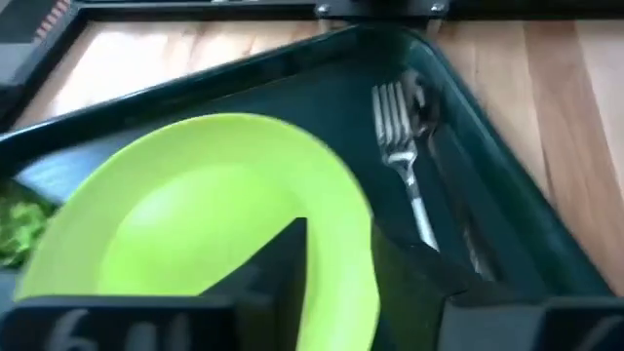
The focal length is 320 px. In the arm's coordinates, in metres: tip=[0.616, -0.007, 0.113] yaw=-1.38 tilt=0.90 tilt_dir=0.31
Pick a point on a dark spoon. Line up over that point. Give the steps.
Dark spoon: pixel (450, 185)
Going straight down, the gripper lands at: (354, 284)
Error right in the image: about 0.072 m
Error up in the image: about 0.070 m
Image right, in the arm's axes = (cos(yaw), sin(yaw)) = (cos(-1.38), sin(-1.38)) = (0.190, -0.982)
Image up, in the arm's axes = (-sin(yaw), cos(yaw)) = (0.982, 0.190)
Move = error right * image right + error up * image up = 0.072 * (0.190, -0.982) + 0.070 * (0.982, 0.190) = (0.082, -0.057) m
New position = tip + move = (0.616, -0.007) + (0.082, -0.057) = (0.698, -0.064) m
Distance to move = sqrt(0.082^2 + (-0.057)^2) = 0.100 m
Lined up to begin with (within 0.02 m)? 0.100 >= 0.02, so no
